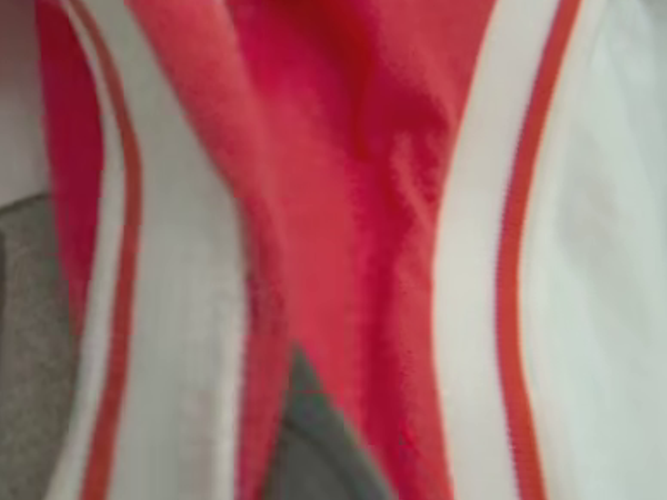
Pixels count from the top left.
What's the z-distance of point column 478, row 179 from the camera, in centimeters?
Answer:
Estimated at 14.7 centimeters.
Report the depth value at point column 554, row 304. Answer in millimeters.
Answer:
Maybe 145 millimeters.
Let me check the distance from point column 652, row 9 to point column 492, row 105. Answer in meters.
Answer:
The distance is about 0.049 meters.
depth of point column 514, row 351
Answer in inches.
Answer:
It's roughly 5.4 inches from the lens.
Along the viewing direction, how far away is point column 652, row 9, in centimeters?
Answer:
Maybe 18.1 centimeters.
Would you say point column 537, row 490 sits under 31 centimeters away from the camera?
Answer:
Yes.
